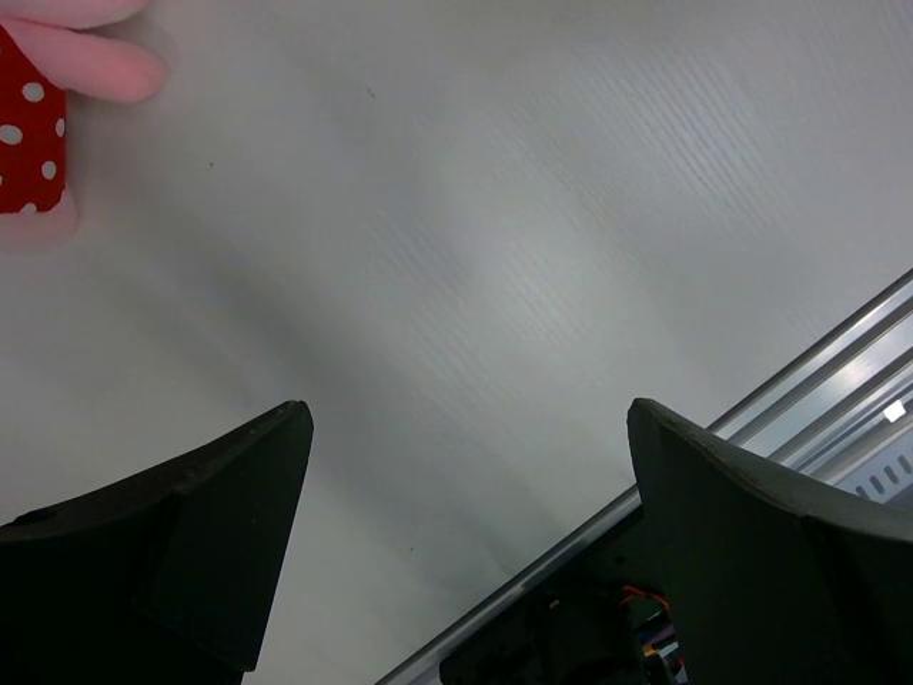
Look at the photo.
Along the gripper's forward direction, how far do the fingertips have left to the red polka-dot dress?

0.129m

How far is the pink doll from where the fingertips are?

0.218m

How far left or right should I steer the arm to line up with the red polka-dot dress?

left: 0.172m

